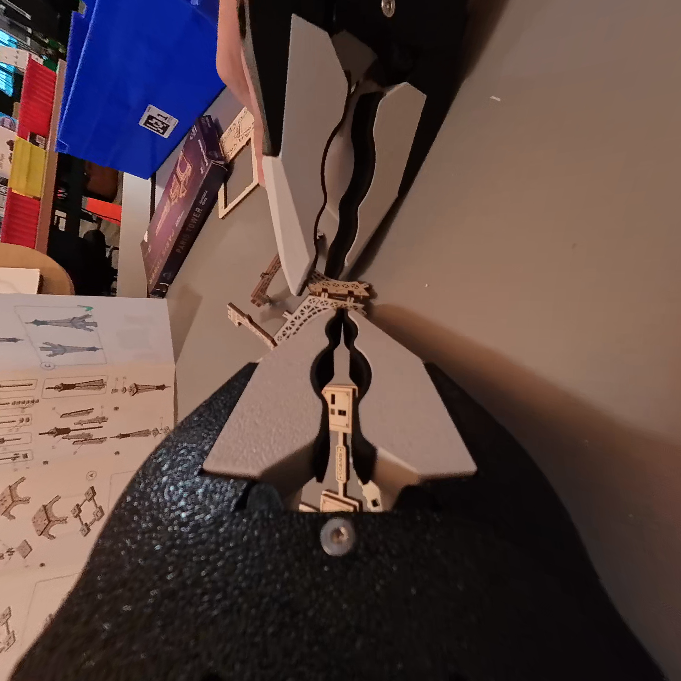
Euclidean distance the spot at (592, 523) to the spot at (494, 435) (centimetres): 5.8
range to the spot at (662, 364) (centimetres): 8.6
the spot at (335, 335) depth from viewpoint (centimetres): 12.6
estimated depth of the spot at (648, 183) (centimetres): 9.1
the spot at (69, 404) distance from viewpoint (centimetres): 26.9
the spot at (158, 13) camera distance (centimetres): 23.0
